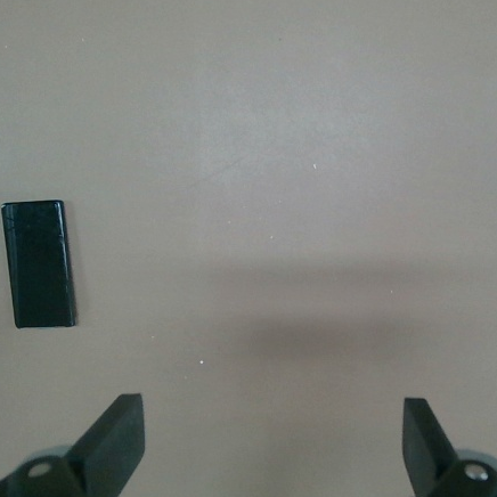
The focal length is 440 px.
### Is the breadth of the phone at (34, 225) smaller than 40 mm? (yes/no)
no

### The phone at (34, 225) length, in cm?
around 15.3 cm

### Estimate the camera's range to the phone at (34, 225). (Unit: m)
around 0.530 m

